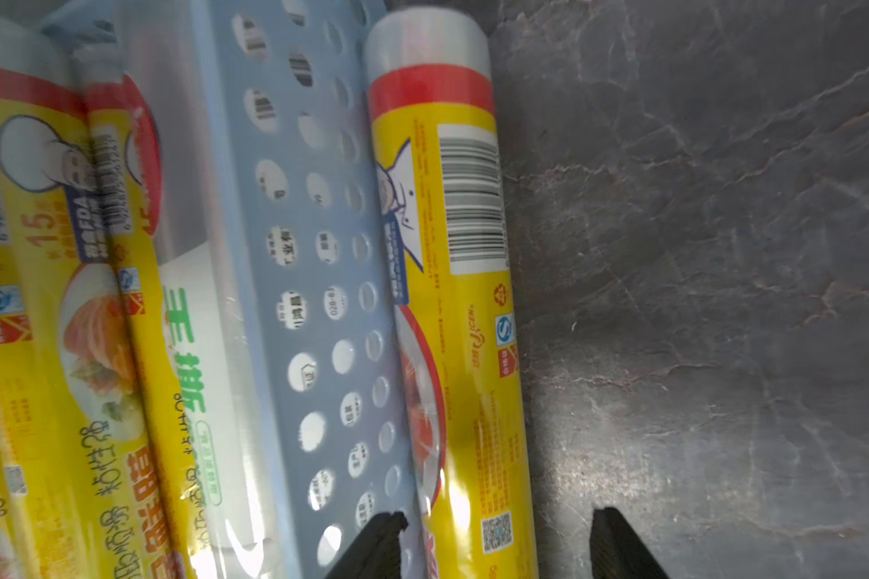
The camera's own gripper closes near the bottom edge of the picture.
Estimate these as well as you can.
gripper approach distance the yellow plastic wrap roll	1.5 inches.
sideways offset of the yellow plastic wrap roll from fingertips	0.4 inches left.
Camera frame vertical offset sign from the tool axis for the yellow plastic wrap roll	Up.
